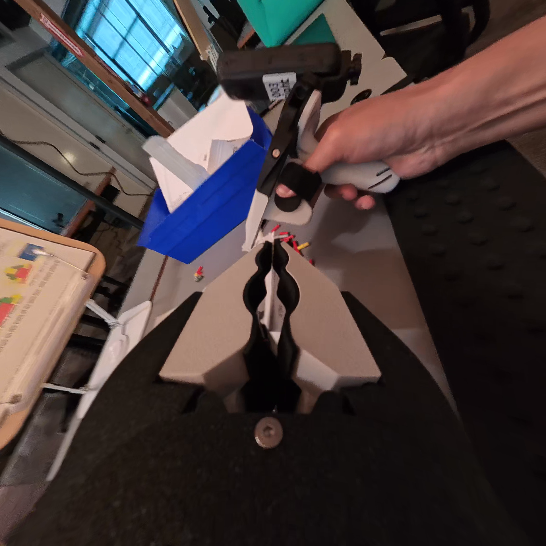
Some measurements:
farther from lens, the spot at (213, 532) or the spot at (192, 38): The spot at (192, 38)
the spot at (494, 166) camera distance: 7 inches
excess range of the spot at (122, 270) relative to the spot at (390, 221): 120 inches
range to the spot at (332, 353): 3 inches
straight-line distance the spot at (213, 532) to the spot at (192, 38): 58 inches
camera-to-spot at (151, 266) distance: 25 inches
